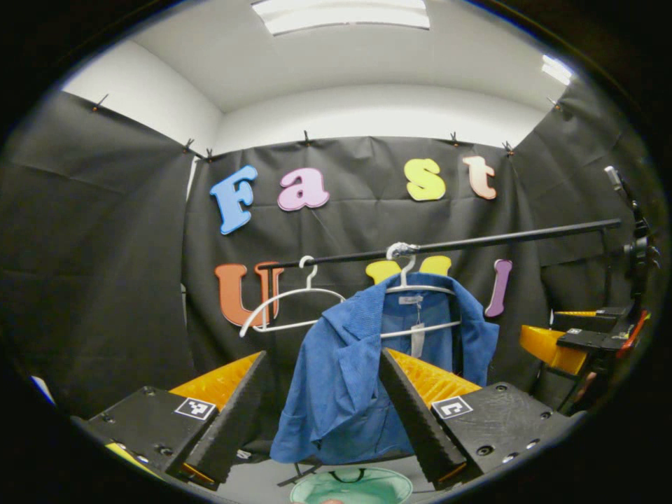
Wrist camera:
Of the two, the surface at <398, 288> and the surface at <469, 253>, the one nearest the camera is the surface at <398, 288>.
The segment joining the surface at <469, 253> and the surface at <325, 164> has a length of 76 cm.
The surface at <401, 233> and the surface at <325, 164> differ in depth, and the closer of them is the surface at <401, 233>.
The actual distance between the surface at <398, 288> and the surface at <379, 234> is close to 49 cm.
The z-distance from the camera to the surface at <379, 234> is 84 cm.
